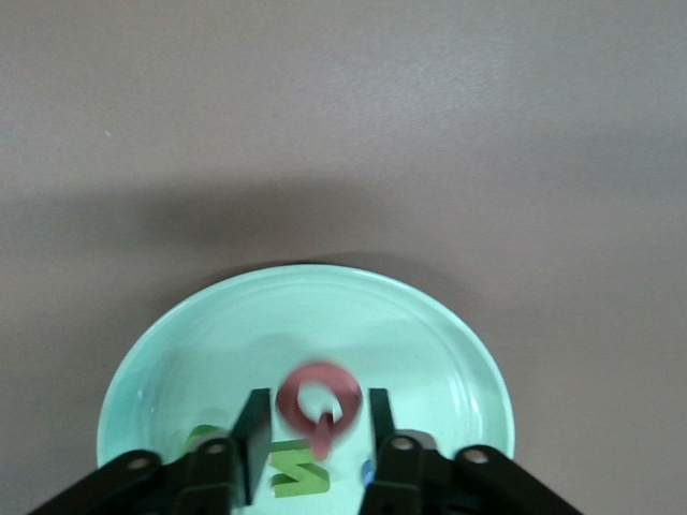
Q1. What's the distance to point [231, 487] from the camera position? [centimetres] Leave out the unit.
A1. 9.3

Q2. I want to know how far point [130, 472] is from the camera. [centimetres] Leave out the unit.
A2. 10.3

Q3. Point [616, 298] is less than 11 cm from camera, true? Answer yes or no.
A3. No.

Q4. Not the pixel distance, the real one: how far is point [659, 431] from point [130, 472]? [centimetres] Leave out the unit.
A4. 27.1

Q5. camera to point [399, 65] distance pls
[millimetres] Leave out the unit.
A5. 180

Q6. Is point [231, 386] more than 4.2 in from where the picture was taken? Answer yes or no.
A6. Yes.

